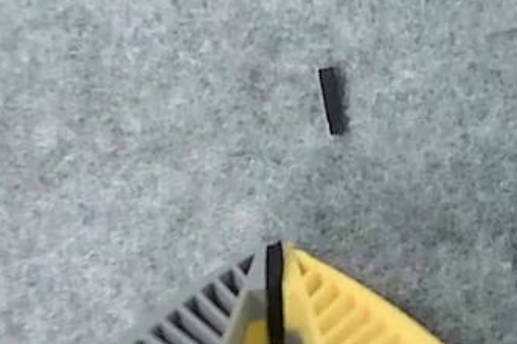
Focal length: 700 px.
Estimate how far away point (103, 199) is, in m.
0.14
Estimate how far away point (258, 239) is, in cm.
13.7
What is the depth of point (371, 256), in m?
0.14
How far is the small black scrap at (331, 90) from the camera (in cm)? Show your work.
Actual size ~ 1.3 cm
Edges: (328, 67), (339, 134)
Size in the image = sqrt((339 - 328)**2 + (134 - 67)**2) = 68 px
Distance = focal length * actual size / size in the image = 700 * 1.3 / 68 = 13.4 cm
